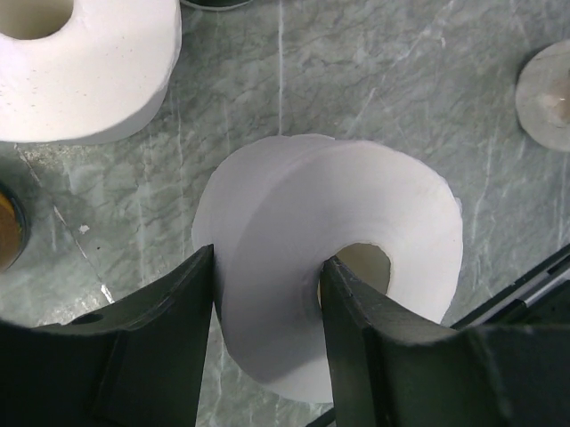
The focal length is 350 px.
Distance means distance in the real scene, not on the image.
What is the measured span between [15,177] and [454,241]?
25.0cm

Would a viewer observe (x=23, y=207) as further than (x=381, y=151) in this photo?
Yes

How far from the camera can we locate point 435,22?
11.87 inches

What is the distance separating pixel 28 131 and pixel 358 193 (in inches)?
4.87

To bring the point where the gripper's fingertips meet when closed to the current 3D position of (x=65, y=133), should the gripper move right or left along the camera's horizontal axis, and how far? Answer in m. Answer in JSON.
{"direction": "left", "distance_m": 0.077}

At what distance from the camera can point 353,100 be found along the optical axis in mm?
286

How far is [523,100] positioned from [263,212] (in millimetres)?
355

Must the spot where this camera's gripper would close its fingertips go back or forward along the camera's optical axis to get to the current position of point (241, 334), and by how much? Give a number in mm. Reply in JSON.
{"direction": "back", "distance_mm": 23}

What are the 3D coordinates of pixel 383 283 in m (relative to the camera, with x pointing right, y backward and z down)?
(0.041, -0.144, 0.028)

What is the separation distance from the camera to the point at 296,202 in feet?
0.393

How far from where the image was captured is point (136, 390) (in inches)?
2.65

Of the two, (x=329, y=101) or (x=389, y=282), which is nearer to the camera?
(x=389, y=282)

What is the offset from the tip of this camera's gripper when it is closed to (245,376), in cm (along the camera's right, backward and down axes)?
(-2.7, -14.7, 12.0)

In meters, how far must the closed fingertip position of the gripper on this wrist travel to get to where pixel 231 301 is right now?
0.033

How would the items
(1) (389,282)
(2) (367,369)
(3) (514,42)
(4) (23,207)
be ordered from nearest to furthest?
(2) (367,369), (1) (389,282), (4) (23,207), (3) (514,42)

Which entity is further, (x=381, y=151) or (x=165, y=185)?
(x=165, y=185)

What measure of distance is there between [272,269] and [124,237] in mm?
160

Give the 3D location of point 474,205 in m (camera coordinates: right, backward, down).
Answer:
(0.197, -0.358, -0.010)

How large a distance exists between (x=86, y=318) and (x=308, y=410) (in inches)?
12.10

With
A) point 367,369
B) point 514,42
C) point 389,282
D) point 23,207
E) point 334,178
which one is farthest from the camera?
point 514,42

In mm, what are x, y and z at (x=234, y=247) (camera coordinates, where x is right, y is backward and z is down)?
(-17, -118, 11)

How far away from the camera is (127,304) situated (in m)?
0.086

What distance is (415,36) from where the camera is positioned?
0.297m

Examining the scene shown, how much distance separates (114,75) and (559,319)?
0.523 m

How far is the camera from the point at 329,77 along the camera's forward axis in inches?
10.83

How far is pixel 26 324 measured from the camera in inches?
9.02

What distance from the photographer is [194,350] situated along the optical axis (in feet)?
0.353
